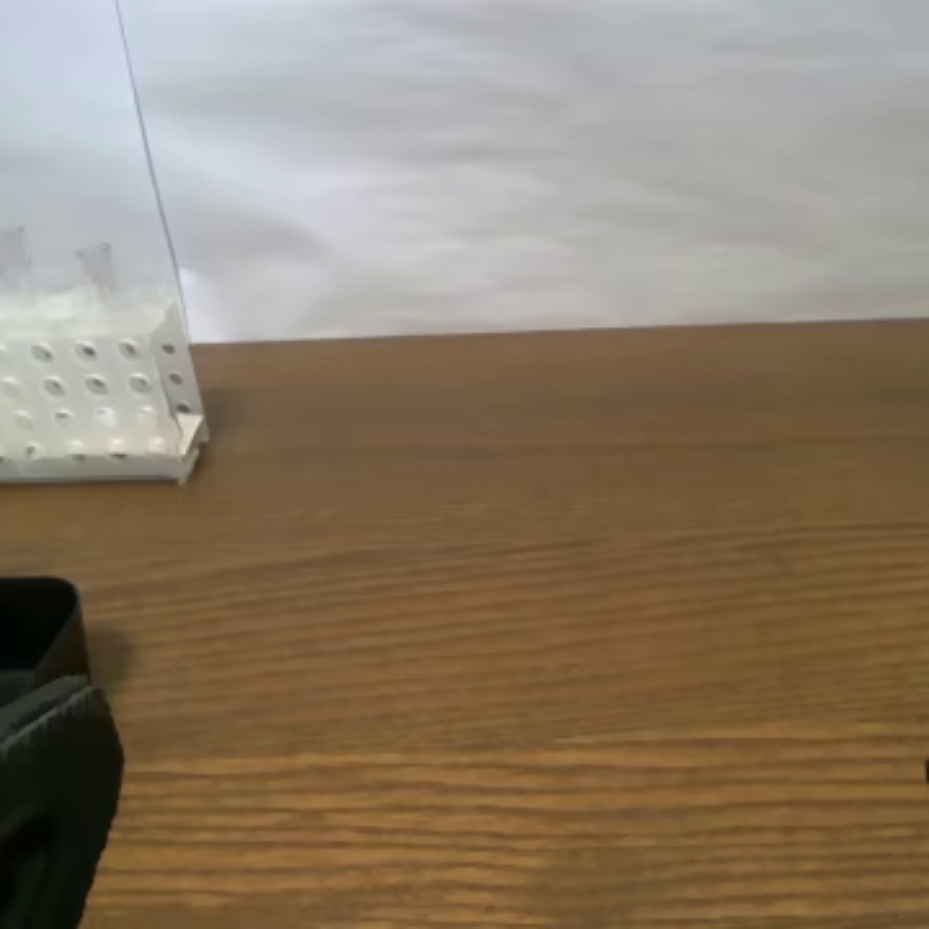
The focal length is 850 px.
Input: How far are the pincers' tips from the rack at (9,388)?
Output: roughly 43.3 centimetres
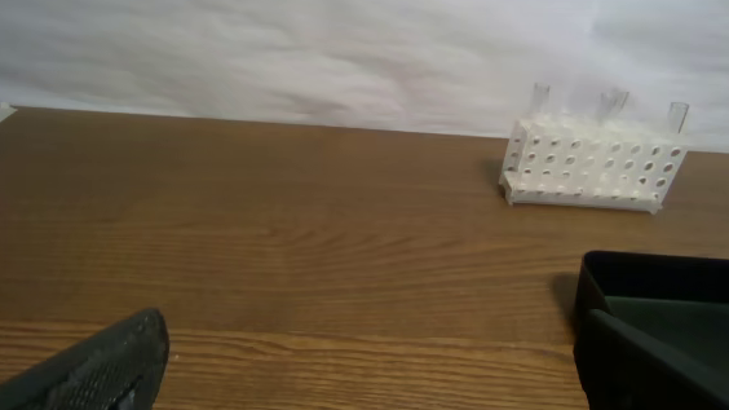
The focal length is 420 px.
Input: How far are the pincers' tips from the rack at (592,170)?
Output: roughly 44.1 centimetres
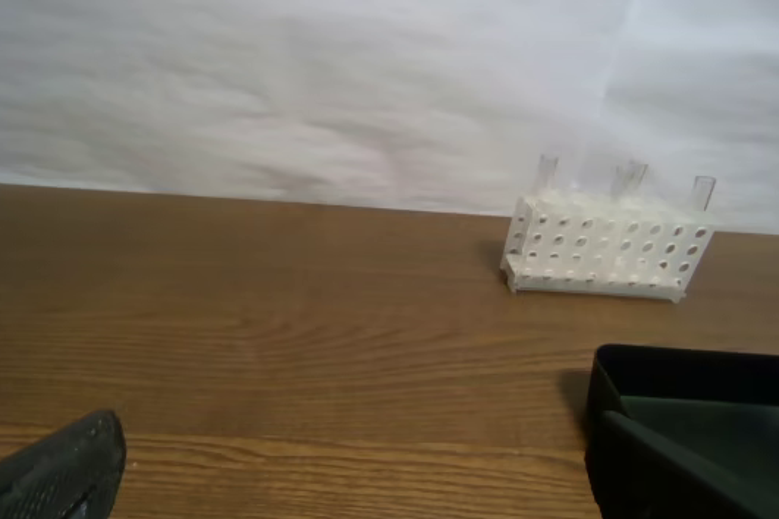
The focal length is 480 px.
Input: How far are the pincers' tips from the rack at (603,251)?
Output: roughly 43.9 centimetres
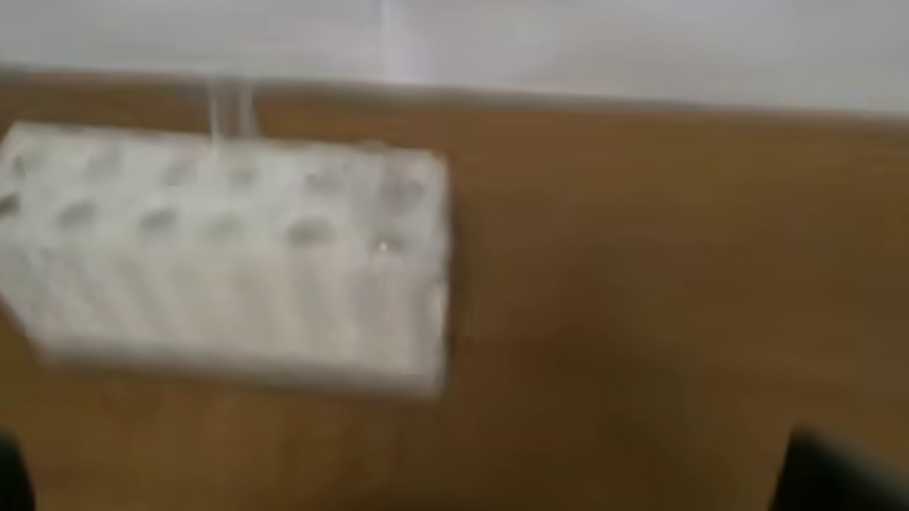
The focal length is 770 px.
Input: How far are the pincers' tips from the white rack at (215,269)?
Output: roughly 20.4 centimetres
